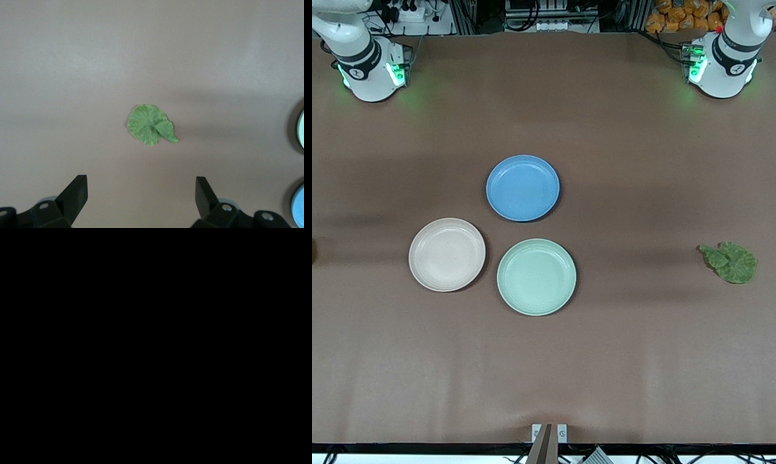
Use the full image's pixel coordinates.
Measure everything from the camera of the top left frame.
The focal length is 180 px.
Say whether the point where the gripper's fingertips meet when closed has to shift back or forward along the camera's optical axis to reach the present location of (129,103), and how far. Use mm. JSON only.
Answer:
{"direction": "forward", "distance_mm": 336}

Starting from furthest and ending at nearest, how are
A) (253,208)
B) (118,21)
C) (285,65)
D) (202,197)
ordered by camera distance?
(253,208)
(285,65)
(118,21)
(202,197)

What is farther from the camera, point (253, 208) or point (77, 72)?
point (253, 208)

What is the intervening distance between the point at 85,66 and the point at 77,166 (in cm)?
28.5

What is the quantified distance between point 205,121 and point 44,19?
1.614 ft

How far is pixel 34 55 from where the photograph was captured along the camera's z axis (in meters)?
0.469

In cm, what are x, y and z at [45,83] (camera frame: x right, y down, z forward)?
(-28.5, -8.6, 48.3)

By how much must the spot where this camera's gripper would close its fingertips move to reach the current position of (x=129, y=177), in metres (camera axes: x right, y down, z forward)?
(-0.062, 0.120, 0.377)

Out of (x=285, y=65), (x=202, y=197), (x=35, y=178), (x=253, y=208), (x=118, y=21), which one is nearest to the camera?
(x=202, y=197)

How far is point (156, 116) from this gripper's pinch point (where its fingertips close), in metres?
0.344

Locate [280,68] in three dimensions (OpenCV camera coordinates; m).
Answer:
(0.345, -0.128, 0.494)

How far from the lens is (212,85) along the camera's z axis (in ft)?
1.631

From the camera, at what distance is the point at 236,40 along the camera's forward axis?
0.477 metres

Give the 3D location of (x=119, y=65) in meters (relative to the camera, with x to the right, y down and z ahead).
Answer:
(-0.090, -0.132, 0.480)

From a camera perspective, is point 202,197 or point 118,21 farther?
point 118,21

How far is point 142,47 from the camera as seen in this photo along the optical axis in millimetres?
473

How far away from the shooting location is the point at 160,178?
544 millimetres

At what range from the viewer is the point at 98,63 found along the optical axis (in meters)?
0.478

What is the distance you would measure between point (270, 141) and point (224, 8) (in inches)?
15.24

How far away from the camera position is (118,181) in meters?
0.542

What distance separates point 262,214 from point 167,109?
16.35 inches

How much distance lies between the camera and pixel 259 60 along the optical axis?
1.600 feet

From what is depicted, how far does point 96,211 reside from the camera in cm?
55.9

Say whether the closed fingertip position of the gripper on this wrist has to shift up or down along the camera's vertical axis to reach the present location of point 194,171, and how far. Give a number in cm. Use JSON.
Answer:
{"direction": "down", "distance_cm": 10.2}

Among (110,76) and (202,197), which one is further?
(110,76)

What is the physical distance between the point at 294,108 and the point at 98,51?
562 millimetres

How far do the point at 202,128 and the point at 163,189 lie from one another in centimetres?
21.7
